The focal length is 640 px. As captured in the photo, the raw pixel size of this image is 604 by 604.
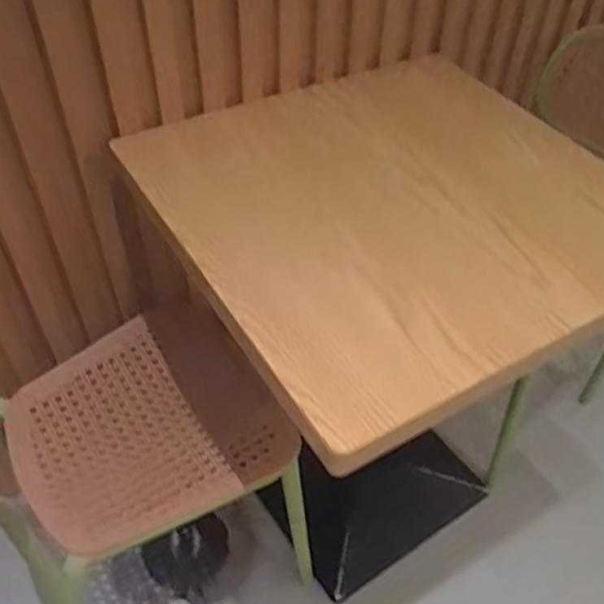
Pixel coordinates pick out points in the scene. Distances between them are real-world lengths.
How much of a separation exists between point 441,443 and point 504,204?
0.607 m

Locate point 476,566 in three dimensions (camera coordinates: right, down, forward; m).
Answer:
(0.338, 0.513, 1.204)

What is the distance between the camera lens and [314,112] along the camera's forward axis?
3.170ft

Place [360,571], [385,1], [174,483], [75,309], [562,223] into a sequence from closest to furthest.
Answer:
[562,223] < [174,483] < [385,1] < [360,571] < [75,309]

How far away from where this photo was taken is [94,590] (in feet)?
3.749

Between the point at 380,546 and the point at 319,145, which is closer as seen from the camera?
the point at 319,145

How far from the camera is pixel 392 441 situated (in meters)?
0.617

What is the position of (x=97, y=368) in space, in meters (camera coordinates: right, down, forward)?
(-0.316, 0.103, 1.006)

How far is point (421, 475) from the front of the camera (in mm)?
1262

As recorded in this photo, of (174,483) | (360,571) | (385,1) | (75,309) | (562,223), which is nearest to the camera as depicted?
(562,223)

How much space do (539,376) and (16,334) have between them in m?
1.209

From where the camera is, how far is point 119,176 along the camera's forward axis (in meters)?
1.093

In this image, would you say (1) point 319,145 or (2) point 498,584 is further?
(2) point 498,584

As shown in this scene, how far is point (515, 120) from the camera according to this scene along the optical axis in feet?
2.780

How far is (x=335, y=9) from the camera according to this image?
109.0 cm

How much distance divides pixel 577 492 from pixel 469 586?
343 mm

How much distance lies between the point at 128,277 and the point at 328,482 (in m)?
0.607

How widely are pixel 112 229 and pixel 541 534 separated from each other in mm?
1052

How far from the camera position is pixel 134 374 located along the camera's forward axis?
1015 millimetres

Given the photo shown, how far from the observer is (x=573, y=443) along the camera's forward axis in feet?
4.638

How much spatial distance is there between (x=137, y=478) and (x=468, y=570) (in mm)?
676

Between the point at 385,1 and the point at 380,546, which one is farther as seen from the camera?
the point at 380,546

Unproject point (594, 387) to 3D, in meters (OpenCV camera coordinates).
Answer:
(0.687, 0.201, 1.469)
